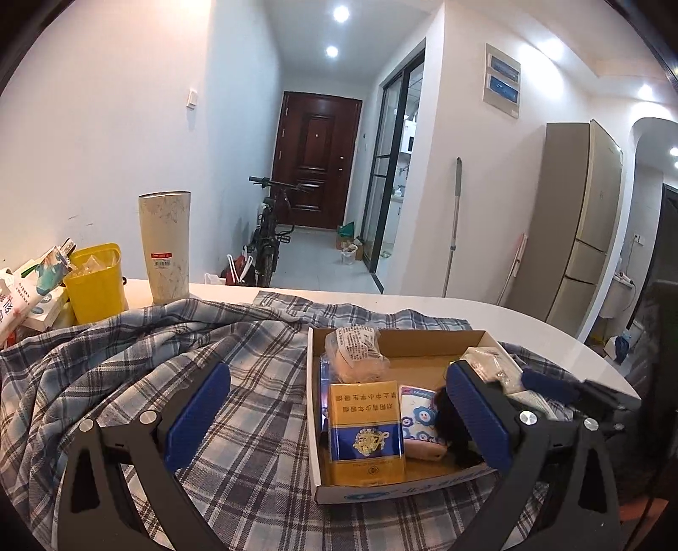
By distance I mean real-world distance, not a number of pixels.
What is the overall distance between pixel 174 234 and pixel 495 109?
1.86 metres

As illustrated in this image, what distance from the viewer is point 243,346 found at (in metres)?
0.28

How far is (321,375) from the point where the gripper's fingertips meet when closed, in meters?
0.13

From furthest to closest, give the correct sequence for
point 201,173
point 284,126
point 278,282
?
1. point 284,126
2. point 278,282
3. point 201,173

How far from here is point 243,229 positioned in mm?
2495

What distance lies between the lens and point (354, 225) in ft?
10.96

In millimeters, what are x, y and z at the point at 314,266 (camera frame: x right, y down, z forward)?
(-246, -200, 2660)

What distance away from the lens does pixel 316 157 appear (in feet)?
12.03

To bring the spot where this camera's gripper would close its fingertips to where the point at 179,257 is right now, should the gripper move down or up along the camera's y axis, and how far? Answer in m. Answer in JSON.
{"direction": "up", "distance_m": 0.077}

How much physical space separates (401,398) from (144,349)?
0.836 ft

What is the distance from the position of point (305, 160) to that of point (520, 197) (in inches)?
124.04

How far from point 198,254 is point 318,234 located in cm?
260.0

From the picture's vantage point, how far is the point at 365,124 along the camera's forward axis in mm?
3202

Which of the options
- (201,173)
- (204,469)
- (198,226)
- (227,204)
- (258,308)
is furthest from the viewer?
(227,204)

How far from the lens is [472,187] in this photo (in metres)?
1.39

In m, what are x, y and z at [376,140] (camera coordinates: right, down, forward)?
(0.456, -1.736, 2.745)

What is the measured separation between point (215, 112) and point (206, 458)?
166.7cm

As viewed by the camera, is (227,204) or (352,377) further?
(227,204)

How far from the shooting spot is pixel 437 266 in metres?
1.58

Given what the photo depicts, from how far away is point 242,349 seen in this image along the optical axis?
27.8 centimetres

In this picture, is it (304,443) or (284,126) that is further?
(284,126)

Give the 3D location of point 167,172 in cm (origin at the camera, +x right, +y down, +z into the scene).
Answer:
(-73.5, -48.9, 86.5)

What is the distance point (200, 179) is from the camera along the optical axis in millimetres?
1234

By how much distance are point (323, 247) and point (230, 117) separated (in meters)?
2.08

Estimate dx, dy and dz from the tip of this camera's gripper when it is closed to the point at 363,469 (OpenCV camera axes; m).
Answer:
(0.017, 0.092, 0.017)

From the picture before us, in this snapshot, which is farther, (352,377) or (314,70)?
(314,70)

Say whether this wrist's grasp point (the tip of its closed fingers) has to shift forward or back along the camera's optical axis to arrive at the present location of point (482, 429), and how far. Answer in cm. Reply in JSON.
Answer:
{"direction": "back", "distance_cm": 5.8}
